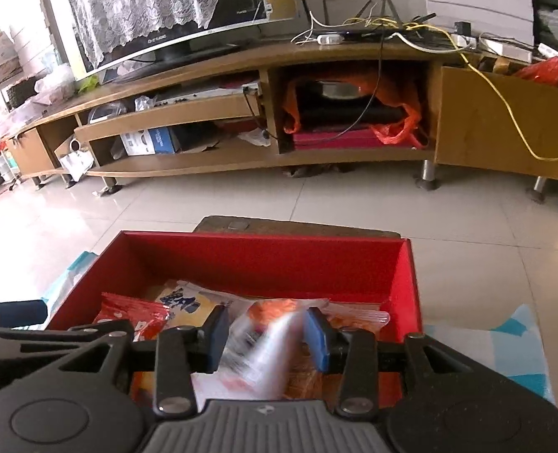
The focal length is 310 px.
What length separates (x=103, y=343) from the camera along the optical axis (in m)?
0.075

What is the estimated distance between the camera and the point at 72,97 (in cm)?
112.1

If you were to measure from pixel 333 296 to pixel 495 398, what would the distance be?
0.755ft

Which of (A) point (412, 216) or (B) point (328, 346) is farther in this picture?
(A) point (412, 216)

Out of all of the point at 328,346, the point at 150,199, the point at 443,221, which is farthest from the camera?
the point at 150,199

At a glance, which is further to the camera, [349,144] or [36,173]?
[36,173]

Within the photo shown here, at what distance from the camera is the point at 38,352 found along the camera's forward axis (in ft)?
0.263

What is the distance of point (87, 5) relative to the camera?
29.30 inches

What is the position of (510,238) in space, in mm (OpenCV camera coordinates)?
(584, 20, 617)

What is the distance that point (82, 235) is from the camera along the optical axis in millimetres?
924

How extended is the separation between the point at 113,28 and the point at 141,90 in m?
0.407

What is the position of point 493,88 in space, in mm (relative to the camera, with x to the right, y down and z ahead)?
(454, -296, 489)

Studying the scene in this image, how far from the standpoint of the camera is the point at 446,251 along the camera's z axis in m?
0.630

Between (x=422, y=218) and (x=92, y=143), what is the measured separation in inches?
43.55

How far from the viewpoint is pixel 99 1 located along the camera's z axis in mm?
733

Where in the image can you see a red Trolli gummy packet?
(130, 314)

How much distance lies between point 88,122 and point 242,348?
1014 millimetres

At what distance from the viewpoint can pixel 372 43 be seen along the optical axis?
0.613 meters

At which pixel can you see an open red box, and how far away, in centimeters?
(263, 238), 26.4 centimeters
